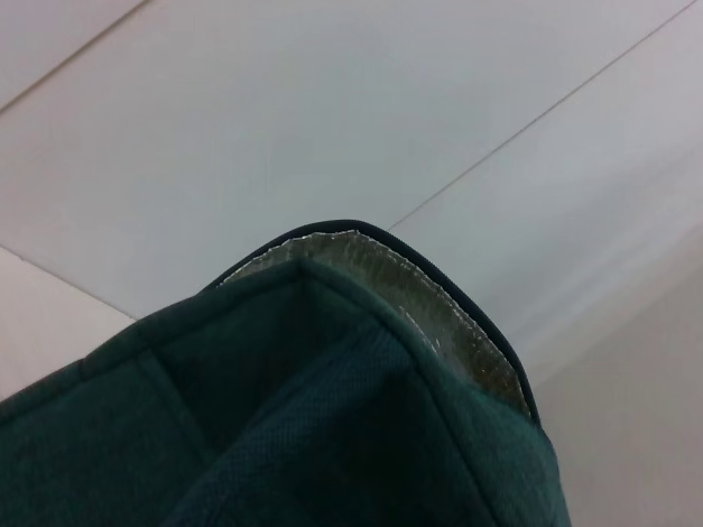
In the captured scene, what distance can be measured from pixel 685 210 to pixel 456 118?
74.5 cm

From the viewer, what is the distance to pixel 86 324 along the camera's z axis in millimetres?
505

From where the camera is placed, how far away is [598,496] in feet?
5.019

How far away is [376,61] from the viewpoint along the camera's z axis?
0.494 m

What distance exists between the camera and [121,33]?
14.84 inches

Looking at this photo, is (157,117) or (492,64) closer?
(157,117)

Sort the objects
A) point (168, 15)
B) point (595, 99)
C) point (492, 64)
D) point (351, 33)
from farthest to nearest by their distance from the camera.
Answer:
point (595, 99), point (492, 64), point (351, 33), point (168, 15)

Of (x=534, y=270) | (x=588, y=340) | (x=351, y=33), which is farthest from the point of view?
(x=588, y=340)

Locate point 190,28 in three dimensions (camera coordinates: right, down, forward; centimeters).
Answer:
(-9.3, -13.6, 39.7)

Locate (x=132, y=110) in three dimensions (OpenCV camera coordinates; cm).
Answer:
(-13.3, -9.4, 41.9)

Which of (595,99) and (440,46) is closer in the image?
(440,46)

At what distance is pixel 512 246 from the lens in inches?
34.86

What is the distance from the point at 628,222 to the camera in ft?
3.499

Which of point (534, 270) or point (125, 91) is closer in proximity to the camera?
point (125, 91)

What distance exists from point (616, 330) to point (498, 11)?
123.7 centimetres

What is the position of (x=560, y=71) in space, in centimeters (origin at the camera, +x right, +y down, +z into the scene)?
(19.0, -17.6, 63.3)

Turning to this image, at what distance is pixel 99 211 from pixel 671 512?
1457 mm

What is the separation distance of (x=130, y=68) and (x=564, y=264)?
31.54 inches

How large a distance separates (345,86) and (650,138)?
0.525 m

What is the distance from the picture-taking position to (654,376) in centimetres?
157.2

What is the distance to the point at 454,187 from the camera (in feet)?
2.257

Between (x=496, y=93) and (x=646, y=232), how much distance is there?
0.661 meters

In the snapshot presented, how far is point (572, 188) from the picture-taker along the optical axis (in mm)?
851
